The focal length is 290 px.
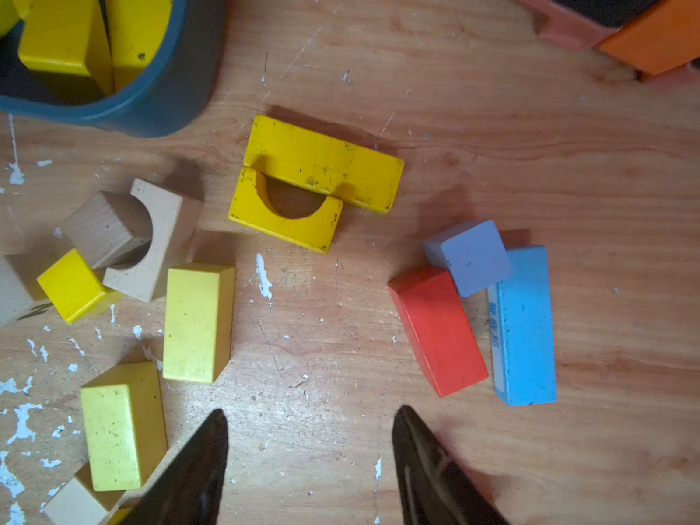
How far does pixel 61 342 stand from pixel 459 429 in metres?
0.270

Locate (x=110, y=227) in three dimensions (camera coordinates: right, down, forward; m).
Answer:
(-0.132, -0.018, 0.146)

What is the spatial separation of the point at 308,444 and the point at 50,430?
0.584ft

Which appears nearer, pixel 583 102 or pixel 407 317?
pixel 407 317

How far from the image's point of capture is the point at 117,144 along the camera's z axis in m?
0.171

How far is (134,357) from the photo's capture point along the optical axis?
0.181 meters

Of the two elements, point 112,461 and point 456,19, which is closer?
point 112,461

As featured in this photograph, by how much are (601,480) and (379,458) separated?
0.464ft

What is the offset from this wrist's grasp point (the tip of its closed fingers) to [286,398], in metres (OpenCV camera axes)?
(-0.032, 0.035, 0.096)

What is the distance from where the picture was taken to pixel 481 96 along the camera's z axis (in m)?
0.188

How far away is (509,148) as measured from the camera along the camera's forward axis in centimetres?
19.2

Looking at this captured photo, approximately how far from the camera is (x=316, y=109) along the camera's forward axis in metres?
0.181

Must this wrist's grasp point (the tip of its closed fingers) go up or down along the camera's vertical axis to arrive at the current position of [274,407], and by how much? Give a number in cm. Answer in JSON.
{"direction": "down", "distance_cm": 4.0}

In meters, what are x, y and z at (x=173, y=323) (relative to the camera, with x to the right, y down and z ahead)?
(-0.098, 0.032, 0.153)

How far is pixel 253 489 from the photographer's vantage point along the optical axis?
0.194 m

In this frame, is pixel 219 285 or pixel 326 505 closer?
pixel 219 285

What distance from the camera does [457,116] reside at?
18.8cm

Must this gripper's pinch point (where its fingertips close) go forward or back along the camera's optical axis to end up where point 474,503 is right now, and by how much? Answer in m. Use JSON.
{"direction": "back", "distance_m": 0.035}

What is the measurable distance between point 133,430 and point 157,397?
2.5 cm

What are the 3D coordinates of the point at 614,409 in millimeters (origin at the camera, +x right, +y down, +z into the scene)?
(165, 87, 210)

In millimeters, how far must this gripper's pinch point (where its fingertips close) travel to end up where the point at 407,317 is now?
84

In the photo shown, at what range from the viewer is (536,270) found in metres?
0.183

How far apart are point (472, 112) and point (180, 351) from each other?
0.708 feet

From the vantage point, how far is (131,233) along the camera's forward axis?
14.8cm

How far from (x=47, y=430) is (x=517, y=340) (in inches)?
12.24
